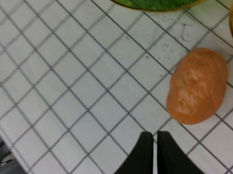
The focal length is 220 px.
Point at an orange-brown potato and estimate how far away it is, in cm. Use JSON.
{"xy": [198, 86], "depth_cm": 23.6}
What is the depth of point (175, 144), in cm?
9.8
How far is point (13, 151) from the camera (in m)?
0.336
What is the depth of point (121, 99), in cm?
31.4
